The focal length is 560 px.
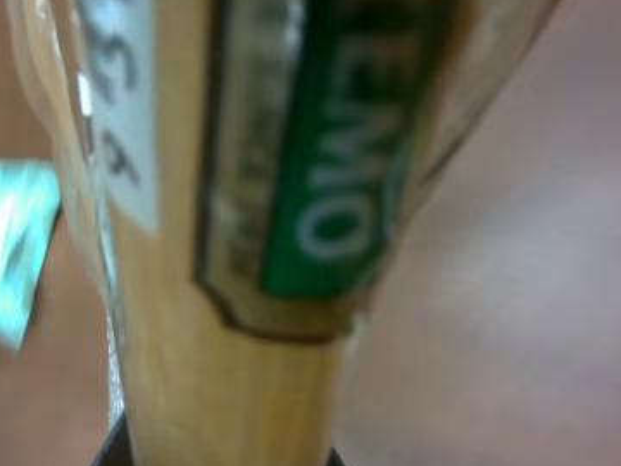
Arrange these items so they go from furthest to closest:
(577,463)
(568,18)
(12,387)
(12,387) → (568,18) → (577,463)

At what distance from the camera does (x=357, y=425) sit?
0.365 meters

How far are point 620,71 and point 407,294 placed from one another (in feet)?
0.591

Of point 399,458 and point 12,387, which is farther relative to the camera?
point 12,387

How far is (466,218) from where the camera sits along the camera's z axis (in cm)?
36.6

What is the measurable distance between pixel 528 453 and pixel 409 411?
65 mm

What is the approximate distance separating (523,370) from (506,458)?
0.050 m

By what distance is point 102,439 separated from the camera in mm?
403

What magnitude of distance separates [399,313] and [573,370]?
0.097 metres

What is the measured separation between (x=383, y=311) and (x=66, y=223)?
0.259 m

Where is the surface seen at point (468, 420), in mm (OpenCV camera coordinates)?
(90, 109, 351)

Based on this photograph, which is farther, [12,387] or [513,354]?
[12,387]

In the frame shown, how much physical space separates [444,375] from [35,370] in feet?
1.004

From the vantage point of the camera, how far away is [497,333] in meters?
0.354

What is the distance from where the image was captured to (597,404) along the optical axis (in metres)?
0.339

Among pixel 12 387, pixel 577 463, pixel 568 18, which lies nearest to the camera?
pixel 577 463

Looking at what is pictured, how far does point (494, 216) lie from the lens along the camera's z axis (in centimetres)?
36.3

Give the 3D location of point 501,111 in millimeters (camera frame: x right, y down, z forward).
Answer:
(117, -76, 369)

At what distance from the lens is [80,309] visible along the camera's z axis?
421mm

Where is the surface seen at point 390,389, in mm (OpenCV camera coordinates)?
(47, 96, 363)

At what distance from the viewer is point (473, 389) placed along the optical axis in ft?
1.158

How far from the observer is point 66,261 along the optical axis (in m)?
0.430
